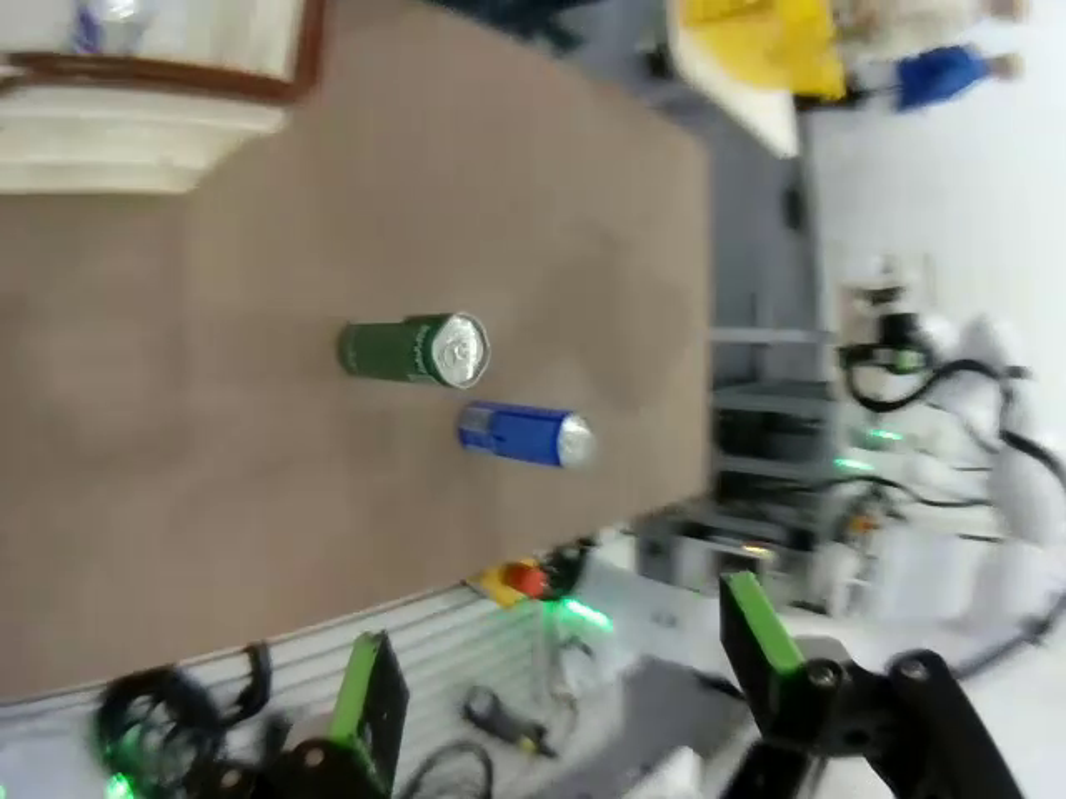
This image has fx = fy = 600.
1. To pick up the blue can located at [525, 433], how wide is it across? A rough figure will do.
roughly 5 centimeters
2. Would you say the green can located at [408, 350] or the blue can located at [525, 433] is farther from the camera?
The blue can, it's more distant.
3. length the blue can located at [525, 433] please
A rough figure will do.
Probably 14 centimeters.
